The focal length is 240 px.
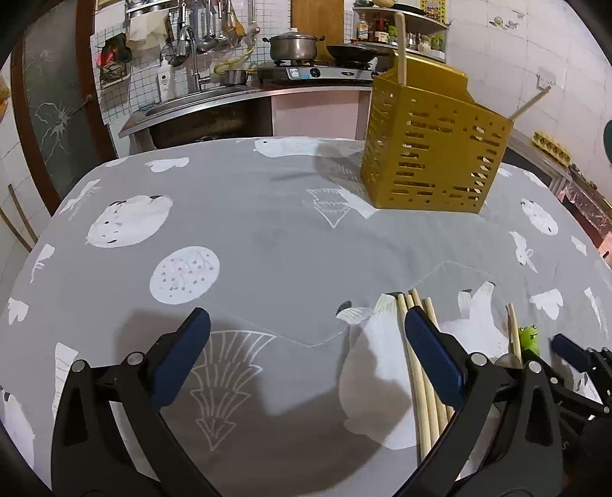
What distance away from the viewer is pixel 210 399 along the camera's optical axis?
0.350ft

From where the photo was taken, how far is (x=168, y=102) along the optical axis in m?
0.864

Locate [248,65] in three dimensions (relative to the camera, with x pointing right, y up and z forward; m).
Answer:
(-0.347, 1.070, 1.098)

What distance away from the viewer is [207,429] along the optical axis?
93 millimetres

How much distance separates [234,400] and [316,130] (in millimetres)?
1200

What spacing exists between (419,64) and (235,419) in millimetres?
353

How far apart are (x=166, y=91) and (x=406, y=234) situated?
4.462 ft

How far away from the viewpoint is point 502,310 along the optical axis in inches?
5.70

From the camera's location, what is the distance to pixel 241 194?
0.805 ft

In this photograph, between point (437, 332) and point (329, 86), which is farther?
point (329, 86)

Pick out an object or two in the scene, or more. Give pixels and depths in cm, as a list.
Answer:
- pot (295, 48): 87.0 cm
- sink (199, 103): 68.6 cm
- yellow slotted utensil holder (432, 153): 19.4 cm
- round table (249, 229): 20.6 cm

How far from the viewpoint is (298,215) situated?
0.729ft

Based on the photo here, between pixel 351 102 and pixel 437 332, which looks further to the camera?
pixel 351 102

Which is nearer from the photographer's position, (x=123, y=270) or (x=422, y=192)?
(x=123, y=270)

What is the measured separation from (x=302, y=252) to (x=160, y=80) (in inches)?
52.57

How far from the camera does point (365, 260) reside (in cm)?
18.6

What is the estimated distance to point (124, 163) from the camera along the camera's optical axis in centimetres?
31.5

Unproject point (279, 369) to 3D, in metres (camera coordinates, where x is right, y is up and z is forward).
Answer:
(-0.015, -0.074, 0.124)
